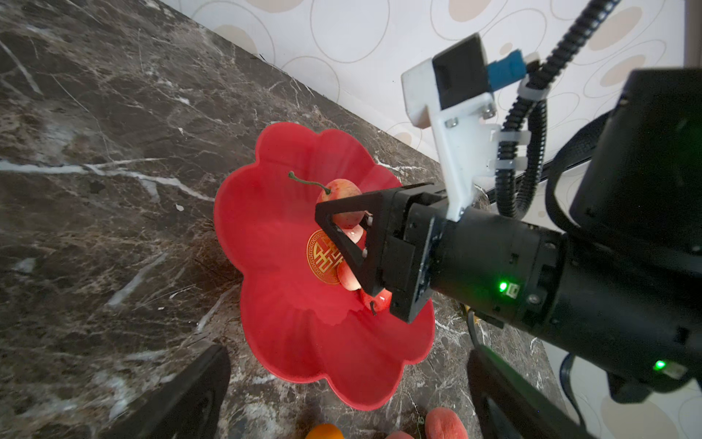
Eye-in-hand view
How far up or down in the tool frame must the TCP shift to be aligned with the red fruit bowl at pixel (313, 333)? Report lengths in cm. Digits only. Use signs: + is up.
-9.4
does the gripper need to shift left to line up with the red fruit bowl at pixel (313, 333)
yes
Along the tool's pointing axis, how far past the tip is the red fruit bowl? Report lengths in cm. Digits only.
8.9
